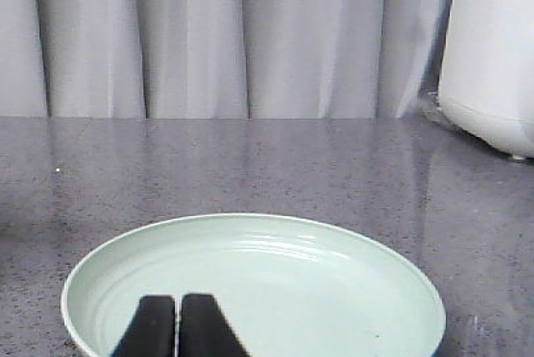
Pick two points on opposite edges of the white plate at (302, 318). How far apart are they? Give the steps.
Real span ≈ 19.4 cm
Endpoints: (81, 261), (432, 352)
Span in the image = sqrt((432 - 81)^2 + (352 - 261)^2) = 363 px
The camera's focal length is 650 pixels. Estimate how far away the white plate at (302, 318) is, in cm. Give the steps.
Depth = focal length * real span / span in the image = 650 * 19.4 / 363 = 34.7 cm
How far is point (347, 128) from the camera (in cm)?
75.2
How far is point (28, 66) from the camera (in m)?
0.80
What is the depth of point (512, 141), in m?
0.61
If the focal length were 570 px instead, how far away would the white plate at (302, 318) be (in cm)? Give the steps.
Depth = focal length * real span / span in the image = 570 * 19.4 / 363 = 30.5 cm
